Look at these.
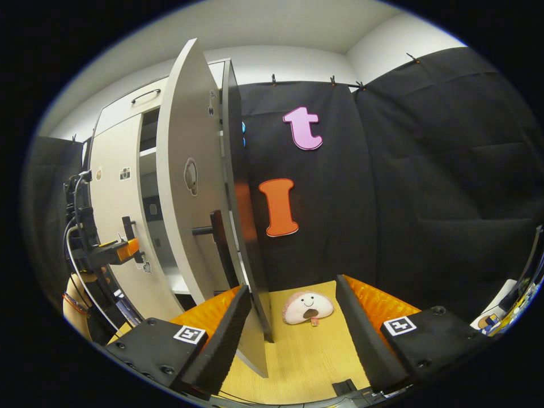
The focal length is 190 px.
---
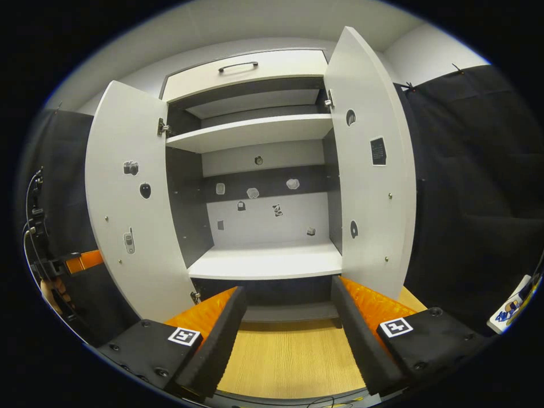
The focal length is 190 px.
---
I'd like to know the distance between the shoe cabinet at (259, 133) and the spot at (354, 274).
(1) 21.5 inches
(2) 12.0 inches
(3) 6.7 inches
1
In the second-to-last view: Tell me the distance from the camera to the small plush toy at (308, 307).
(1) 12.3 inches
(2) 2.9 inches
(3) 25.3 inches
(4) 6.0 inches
3
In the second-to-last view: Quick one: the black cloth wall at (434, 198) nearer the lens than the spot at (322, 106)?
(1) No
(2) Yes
2
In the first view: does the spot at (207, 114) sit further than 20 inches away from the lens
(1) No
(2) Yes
1
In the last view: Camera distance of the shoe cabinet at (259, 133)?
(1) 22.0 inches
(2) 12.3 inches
1
